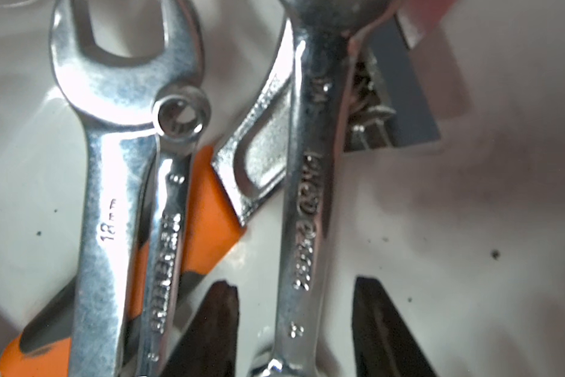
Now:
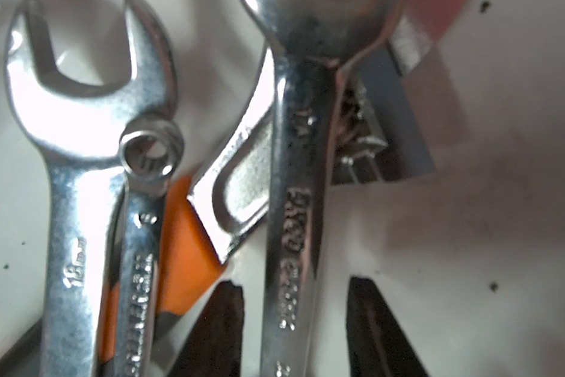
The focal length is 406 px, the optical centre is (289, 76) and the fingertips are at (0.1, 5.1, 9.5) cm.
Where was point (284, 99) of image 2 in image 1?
[302, 68]
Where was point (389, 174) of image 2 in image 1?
[397, 141]
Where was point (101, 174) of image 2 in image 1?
[134, 137]
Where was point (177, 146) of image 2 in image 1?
[205, 111]
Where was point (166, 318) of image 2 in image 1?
[190, 277]
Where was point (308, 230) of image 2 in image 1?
[321, 194]
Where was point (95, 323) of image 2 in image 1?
[125, 279]
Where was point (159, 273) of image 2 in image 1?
[184, 234]
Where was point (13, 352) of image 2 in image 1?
[45, 312]
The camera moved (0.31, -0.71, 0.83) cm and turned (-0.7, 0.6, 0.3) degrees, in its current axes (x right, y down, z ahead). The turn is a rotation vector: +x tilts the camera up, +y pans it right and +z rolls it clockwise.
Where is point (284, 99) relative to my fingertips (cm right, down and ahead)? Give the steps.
Same point in image 1: (302, 68)
Lens distortion: small
With the camera's turn undone = (302, 68) rotated by (0.7, -0.6, -0.3) degrees = (298, 63)
Parallax in y = 63 - 99 = -36 px
Pixels from centre = 63 - 76 = -13 px
Depth = (focal length * move down - pixels from centre * move ahead) / parallax = (406 * (-0.71) - (-13) * 0.83) / (-36) = (-288.26 - (-10.79)) / (-36) = -277.47 / (-36) = 7.7 cm
Right of the camera = (x - centre x) * depth / focal length = (284 - 289) * 7.7 / 406 = -0.1 cm
Down from the camera = (y - centre y) * depth / focal length = (99 - 76) * 7.7 / 406 = 0.4 cm
Offset = (right, down, depth) - fingertips = (-0.1, 0.4, 7.7) - (0.1, 5.1, 9.5) = (-0.2, -4.7, -1.8) cm
If I closed now, would that point be between the fingertips? no
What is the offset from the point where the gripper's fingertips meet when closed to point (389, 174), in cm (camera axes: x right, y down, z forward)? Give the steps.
Same point in image 1: (397, 141)
Lens distortion: small
With the camera's turn undone = (397, 141) rotated by (0.7, -0.6, -0.3) degrees = (393, 135)
Parallax in y = 135 - 174 = -39 px
Pixels from centre = 135 - 76 = 59 px
Depth = (focal length * move down - pixels from centre * move ahead) / parallax = (406 * (-0.71) - 59 * 0.83) / (-39) = (-288.26 - 48.97) / (-39) = -337.23 / (-39) = 8.6 cm
Right of the camera = (x - centre x) * depth / focal length = (389 - 289) * 8.6 / 406 = 2.1 cm
Down from the camera = (y - centre y) * depth / focal length = (174 - 76) * 8.6 / 406 = 2.1 cm
Offset = (right, down, depth) - fingertips = (2.1, 2.1, 8.6) - (0.1, 5.1, 9.5) = (2.0, -3.0, -0.9) cm
If I closed now, would that point be between the fingertips? no
